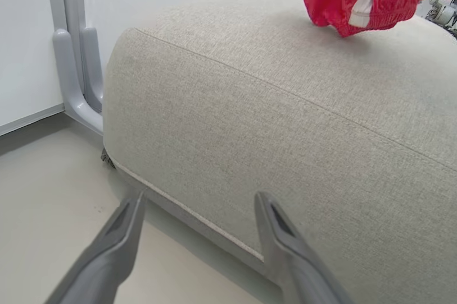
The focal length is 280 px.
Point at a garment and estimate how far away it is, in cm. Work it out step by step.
Pixel: (355, 12)
Edges: (308, 14), (413, 14)
Apparent size = 413 - 308 = 105 px
Real size ~ 11.2 cm
Distance = focal length * real size / apparent size = 280 * 11.2 / 105 = 29.9 cm
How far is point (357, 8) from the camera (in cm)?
28.3
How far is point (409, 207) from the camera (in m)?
0.254
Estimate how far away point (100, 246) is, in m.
0.075
